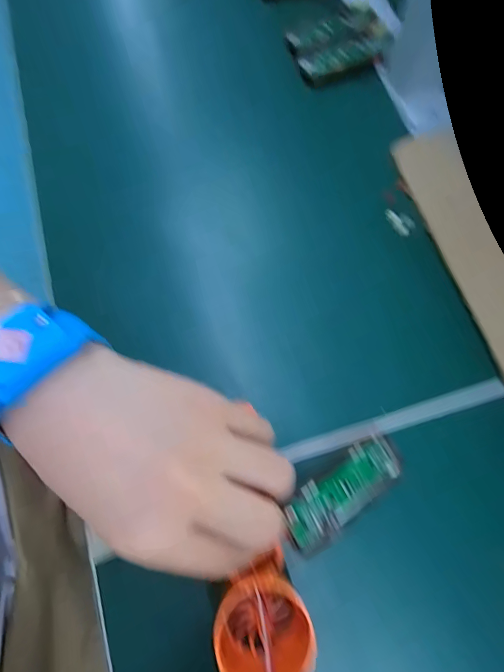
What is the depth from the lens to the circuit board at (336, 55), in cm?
32.0
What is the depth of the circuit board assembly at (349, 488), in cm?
21.7
